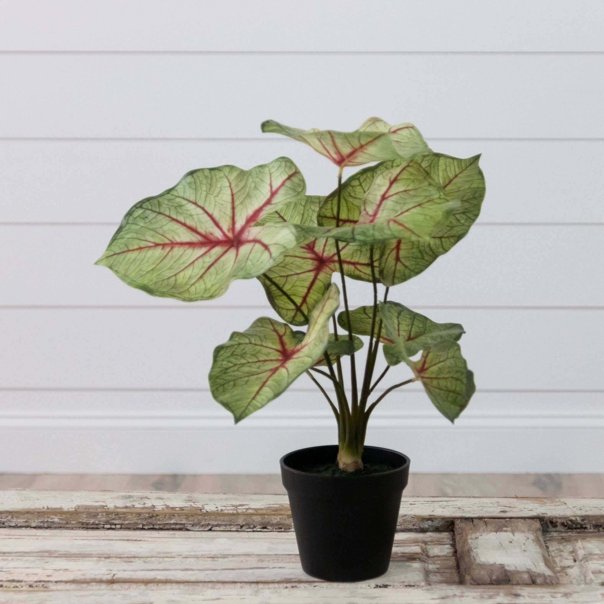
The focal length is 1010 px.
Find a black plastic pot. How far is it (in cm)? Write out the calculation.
Position in the image: (345, 513)
Endpoints: (335, 445), (352, 580)
Span in the image = sqrt((352 - 335)^2 + (580 - 445)^2) = 136 px
True span ≈ 12.7 cm
Distance = focal length * true span / span in the image = 1010 * 12.7 / 136 = 94.3 cm
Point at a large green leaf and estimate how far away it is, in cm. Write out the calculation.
Position in the image: (205, 232)
Endpoints: (115, 272), (305, 186)
Span in the image = sqrt((305 - 115)^2 + (272 - 186)^2) = 209 px
True span ≈ 18.5 cm
Distance = focal length * true span / span in the image = 1010 * 18.5 / 209 = 89.4 cm
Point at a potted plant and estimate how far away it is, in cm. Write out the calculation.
Position in the image: (307, 295)
Endpoints: (281, 125), (368, 578)
Span in the image = sqrt((368 - 281)^2 + (578 - 125)^2) = 461 px
True span ≈ 42.2 cm
Distance = focal length * true span / span in the image = 1010 * 42.2 / 461 = 92.5 cm
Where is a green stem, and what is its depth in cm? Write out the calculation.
Position in the image: (346, 300)
Endpoints: (341, 167), (355, 413)
Span in the image = sqrt((355 - 341)^2 + (413 - 167)^2) = 246 px
True span ≈ 23.3 cm
Distance = focal length * true span / span in the image = 1010 * 23.3 / 246 = 95.7 cm
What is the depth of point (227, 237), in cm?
90.8
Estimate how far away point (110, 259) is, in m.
0.875
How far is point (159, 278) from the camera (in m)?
0.881
